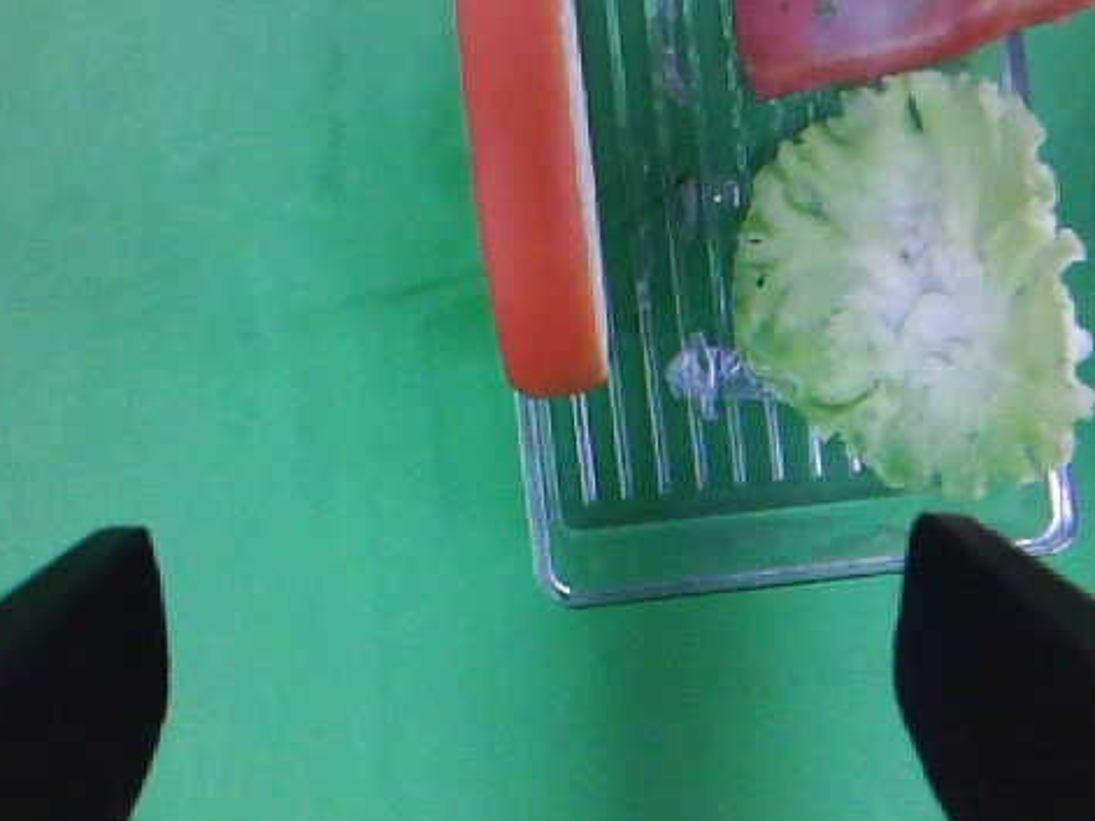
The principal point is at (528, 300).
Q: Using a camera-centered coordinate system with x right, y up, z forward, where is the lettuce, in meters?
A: 0.105, 0.000, 0.324
